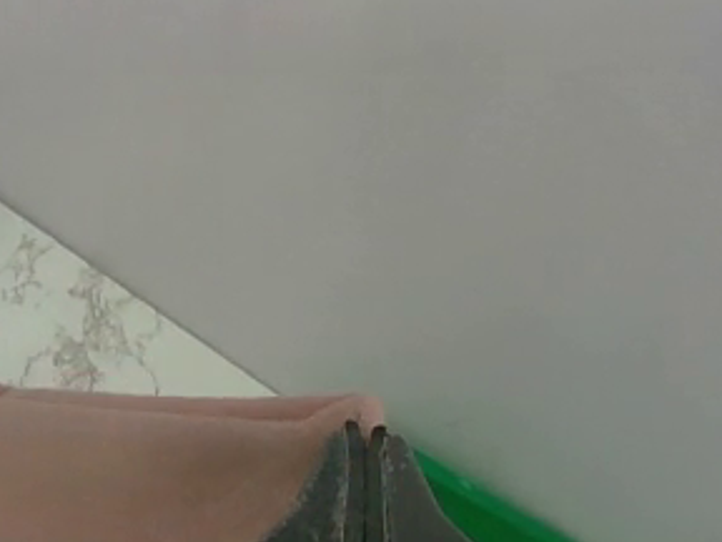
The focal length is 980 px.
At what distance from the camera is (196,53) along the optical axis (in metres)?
0.430

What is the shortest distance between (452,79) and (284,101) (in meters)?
0.078

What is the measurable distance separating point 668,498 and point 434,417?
0.486ft

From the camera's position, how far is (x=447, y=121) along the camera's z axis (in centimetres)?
42.1

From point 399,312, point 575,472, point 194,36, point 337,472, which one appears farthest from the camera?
point 575,472

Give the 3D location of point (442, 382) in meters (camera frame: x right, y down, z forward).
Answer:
(0.046, 0.063, 0.551)

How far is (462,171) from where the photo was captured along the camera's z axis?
1.439 ft

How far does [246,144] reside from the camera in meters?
0.461

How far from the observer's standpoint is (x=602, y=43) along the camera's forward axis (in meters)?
0.376

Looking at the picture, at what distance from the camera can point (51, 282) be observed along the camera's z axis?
0.535m

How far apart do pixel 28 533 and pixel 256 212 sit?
29.1 cm

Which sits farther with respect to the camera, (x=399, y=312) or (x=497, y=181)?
(x=399, y=312)

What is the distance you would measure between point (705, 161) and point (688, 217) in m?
0.032

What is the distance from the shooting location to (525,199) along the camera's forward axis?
1.447 feet

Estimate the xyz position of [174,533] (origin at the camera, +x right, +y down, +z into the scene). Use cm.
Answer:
(-3.9, 5.5, 20.2)

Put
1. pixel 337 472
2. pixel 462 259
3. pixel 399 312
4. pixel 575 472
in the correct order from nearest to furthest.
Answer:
pixel 337 472 → pixel 462 259 → pixel 399 312 → pixel 575 472

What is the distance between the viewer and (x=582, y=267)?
461mm

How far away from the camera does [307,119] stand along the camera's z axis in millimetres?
440

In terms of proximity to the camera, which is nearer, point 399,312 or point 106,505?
point 106,505

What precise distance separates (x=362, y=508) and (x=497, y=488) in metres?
0.525

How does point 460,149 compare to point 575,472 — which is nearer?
point 460,149

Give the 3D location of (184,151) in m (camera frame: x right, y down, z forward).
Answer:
(-0.084, -0.057, 0.474)
